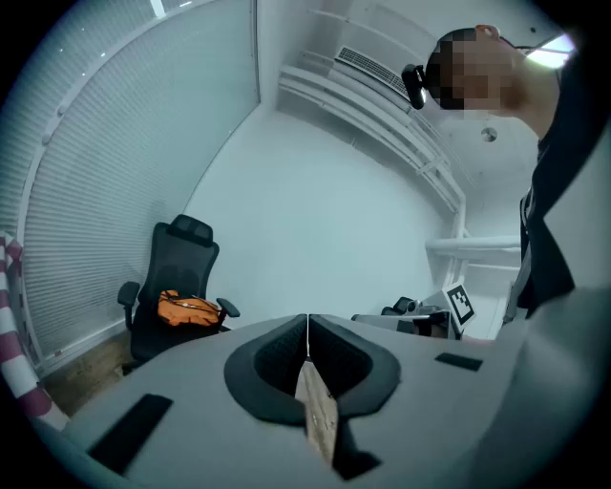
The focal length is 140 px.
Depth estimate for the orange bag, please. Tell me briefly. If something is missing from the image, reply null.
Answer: Its depth is about 2.2 ft.
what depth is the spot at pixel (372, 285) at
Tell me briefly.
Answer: Roughly 5.2 ft from the viewpoint.
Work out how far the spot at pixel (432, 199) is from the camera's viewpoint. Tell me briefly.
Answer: I'd say 6.1 ft.
